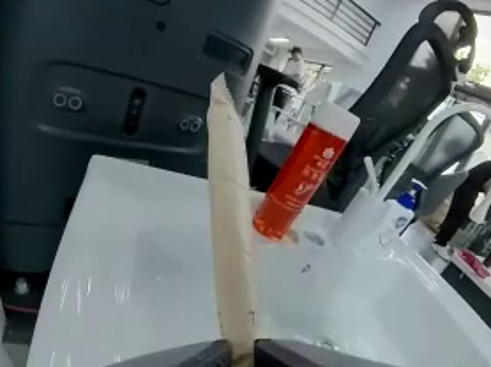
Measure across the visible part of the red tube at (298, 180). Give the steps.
Actual span ≈ 21.0 cm
Edges: (265, 237), (341, 108)
Span in the image = √((341 - 265)² + (237 - 108)²) = 150 px
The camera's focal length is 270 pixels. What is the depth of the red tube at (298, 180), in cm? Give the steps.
Depth = focal length × actual span / span in the image = 270 × 21.0 / 150 = 37.8 cm
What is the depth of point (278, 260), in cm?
37.7
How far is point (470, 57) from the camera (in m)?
0.586
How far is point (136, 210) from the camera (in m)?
0.295
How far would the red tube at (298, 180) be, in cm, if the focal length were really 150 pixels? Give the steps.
Depth = focal length × actual span / span in the image = 150 × 21.0 / 150 = 21.0 cm
